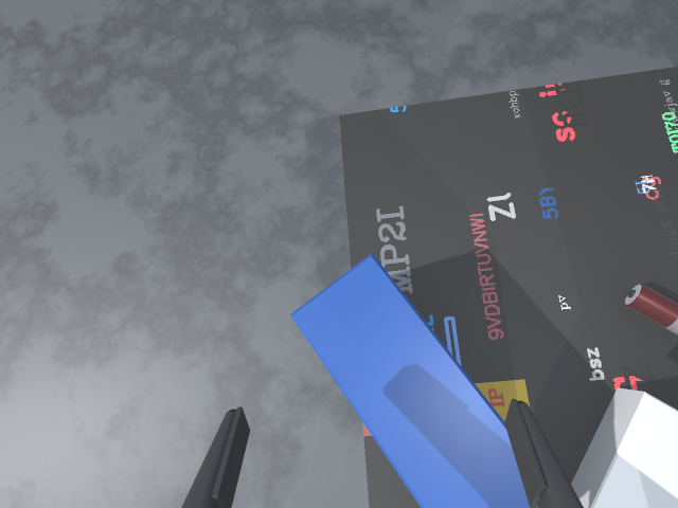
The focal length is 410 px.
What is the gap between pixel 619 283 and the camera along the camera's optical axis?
0.219 meters

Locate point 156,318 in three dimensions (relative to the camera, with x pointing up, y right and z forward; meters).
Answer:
(-0.041, -0.114, 0.269)

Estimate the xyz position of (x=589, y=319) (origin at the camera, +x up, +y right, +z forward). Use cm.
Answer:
(-3.7, 14.1, 21.7)

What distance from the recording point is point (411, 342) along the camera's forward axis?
0.575 feet

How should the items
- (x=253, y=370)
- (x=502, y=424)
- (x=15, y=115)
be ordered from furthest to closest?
1. (x=15, y=115)
2. (x=253, y=370)
3. (x=502, y=424)

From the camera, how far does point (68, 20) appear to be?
1.150ft

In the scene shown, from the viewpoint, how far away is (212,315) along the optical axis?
26.2cm

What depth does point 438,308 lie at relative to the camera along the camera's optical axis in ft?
0.772

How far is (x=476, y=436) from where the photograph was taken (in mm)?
161

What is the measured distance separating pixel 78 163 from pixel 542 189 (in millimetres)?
320

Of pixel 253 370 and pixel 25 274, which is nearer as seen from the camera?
pixel 253 370

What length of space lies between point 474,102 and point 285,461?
9.84 inches

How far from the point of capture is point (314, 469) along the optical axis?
0.746 ft

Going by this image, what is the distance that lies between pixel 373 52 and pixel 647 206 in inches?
8.07

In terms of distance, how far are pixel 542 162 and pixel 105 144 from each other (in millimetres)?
304

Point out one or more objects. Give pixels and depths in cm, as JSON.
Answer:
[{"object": "block", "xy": [411, 393], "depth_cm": 17.0}]

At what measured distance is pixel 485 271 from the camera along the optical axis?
0.771 ft

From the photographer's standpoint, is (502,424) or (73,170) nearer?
(502,424)
